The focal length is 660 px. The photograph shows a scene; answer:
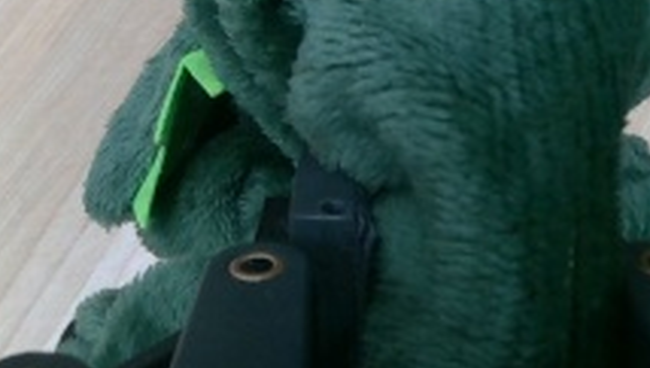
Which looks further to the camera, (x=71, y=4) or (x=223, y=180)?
(x=71, y=4)

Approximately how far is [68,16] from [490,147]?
0.686 ft

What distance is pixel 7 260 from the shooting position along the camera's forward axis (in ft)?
0.74

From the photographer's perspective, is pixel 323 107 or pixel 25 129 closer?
pixel 323 107

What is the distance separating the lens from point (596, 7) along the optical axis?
0.213ft

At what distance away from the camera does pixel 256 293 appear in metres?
0.07

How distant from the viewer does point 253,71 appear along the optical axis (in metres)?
0.09

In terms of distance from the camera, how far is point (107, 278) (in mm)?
224

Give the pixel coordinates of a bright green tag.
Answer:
[174,126]

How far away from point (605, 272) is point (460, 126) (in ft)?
0.07

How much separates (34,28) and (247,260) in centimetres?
19.5

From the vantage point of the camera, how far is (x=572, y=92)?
0.213 feet

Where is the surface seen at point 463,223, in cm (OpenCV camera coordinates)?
(1.4, 0.4, 6.6)

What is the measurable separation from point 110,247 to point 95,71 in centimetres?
6.2

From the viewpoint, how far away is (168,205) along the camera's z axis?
4.57 inches

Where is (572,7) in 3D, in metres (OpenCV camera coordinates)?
(0.025, -0.018, 0.065)

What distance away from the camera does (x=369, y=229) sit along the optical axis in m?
0.08
